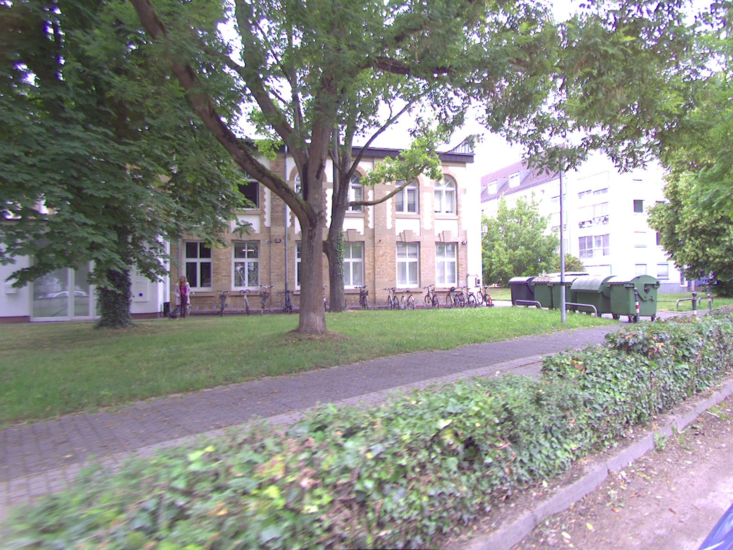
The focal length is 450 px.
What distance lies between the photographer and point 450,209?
79.0 ft

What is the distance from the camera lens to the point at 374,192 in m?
22.6

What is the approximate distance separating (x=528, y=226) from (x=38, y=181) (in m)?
34.8

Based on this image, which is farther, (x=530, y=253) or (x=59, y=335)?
(x=530, y=253)

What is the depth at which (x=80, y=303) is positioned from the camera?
20.0 metres

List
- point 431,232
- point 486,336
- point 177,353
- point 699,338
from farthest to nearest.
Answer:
point 431,232, point 486,336, point 177,353, point 699,338

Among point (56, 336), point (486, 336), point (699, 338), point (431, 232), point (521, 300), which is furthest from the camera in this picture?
point (431, 232)

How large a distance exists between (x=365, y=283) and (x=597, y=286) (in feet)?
35.8

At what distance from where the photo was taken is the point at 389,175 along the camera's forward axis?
1867 cm

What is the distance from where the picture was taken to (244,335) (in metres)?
9.35

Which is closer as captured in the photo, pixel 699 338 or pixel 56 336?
pixel 699 338

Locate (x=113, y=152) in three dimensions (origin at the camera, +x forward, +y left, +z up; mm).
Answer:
(9276, 5003, 2335)

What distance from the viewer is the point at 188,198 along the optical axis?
49.1 feet

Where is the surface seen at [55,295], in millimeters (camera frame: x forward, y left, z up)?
(19839, 13019, -841)

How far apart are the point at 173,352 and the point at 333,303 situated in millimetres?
8481

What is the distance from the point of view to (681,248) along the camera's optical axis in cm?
2898

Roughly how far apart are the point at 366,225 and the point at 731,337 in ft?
57.9

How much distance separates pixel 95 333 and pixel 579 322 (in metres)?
12.5

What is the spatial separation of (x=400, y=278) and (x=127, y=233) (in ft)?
46.0

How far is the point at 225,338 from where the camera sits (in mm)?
9457

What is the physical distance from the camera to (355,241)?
74.3 feet

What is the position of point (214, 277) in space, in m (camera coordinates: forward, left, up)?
(21.08, 6.87, -0.12)

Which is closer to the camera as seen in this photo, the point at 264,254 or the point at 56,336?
the point at 56,336
